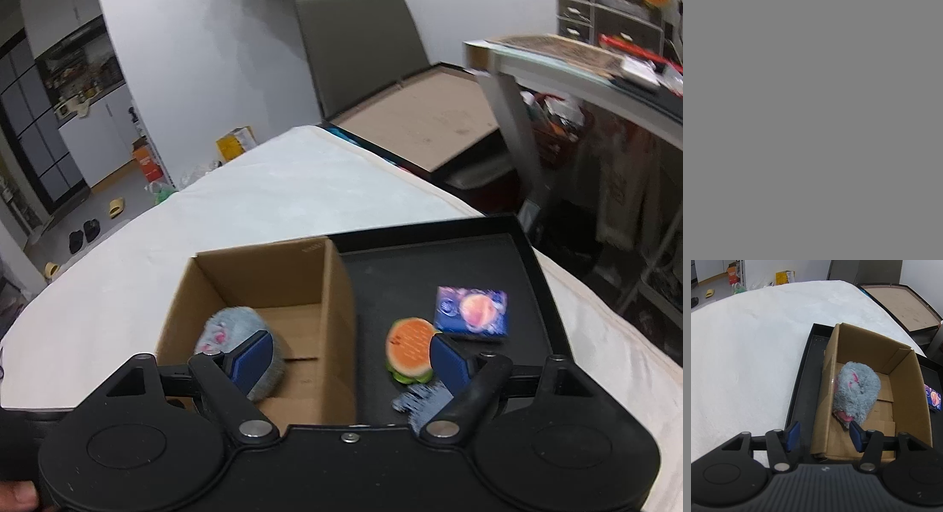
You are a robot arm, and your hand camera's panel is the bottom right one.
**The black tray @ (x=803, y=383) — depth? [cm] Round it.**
27cm

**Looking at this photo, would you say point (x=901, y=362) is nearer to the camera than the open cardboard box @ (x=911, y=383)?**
no

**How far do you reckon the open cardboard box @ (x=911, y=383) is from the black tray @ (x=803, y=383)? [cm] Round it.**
19cm

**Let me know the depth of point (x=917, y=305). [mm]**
567mm

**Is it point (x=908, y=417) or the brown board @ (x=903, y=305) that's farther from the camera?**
the brown board @ (x=903, y=305)

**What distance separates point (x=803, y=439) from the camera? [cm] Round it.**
22cm

